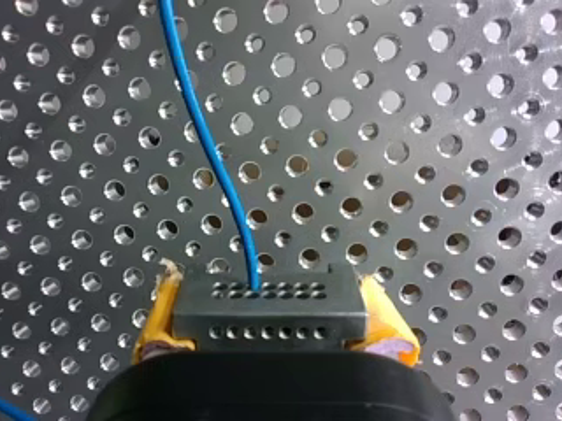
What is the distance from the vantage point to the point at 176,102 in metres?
0.217

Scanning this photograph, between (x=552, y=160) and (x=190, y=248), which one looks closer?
(x=552, y=160)

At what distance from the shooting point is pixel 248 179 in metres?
0.224

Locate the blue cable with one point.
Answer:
(213, 158)

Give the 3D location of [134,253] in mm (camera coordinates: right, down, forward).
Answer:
(-65, 19, 232)

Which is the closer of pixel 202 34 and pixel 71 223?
pixel 202 34

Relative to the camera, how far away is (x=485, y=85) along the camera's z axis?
0.678ft

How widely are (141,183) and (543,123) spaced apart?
0.162 m

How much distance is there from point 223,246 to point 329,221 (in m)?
0.047

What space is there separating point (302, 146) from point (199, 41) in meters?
0.059

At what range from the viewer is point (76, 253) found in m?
0.235

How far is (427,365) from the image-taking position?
0.764ft

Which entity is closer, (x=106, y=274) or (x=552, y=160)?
(x=552, y=160)

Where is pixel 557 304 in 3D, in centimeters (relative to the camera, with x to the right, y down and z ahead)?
(11.4, 3.9, 22.2)

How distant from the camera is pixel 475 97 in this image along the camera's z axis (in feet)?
0.682

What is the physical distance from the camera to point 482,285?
0.223m

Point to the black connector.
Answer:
[271,309]

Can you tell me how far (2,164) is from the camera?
0.229 m

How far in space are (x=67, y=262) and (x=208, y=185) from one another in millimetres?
75
